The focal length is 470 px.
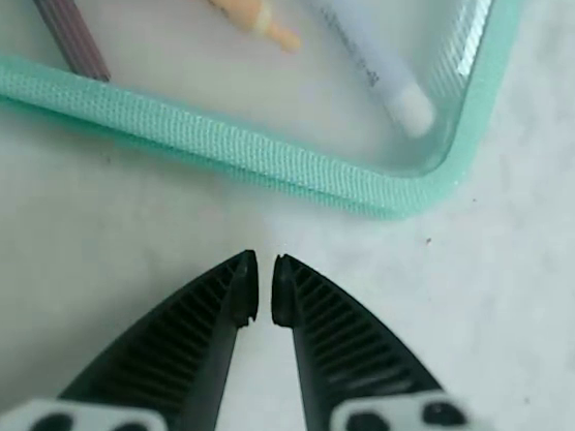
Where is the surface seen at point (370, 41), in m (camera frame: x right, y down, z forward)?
(0.030, -0.062, 0.166)

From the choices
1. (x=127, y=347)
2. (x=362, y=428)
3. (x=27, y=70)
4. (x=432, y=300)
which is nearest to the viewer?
(x=362, y=428)

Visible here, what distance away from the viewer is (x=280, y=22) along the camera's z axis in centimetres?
16.8

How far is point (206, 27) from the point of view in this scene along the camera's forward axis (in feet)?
0.533

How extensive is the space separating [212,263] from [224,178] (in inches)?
1.19

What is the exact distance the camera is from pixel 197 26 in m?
0.162

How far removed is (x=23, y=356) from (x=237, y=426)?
2.90 inches

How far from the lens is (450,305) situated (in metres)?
0.183

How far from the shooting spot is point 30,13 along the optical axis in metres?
0.153

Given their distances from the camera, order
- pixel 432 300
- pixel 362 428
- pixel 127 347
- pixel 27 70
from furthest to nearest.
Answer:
pixel 432 300 → pixel 27 70 → pixel 127 347 → pixel 362 428

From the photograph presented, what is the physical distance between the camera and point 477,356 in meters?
0.185

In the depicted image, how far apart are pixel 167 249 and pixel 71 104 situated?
0.180 feet

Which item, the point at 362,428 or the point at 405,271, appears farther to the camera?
the point at 405,271

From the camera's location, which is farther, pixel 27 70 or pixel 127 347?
pixel 27 70

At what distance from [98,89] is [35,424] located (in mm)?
103

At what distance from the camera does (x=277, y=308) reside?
13.4 cm

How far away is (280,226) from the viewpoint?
0.169 m

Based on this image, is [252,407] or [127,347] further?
[252,407]

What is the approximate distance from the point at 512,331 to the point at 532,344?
11mm

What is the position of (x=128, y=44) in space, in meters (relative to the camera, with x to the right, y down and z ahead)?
(-0.054, -0.058, 0.159)

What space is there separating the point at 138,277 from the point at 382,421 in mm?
103

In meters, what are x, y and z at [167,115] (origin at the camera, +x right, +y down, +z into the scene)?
(-0.039, -0.032, 0.151)

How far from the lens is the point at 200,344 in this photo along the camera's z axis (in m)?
0.103
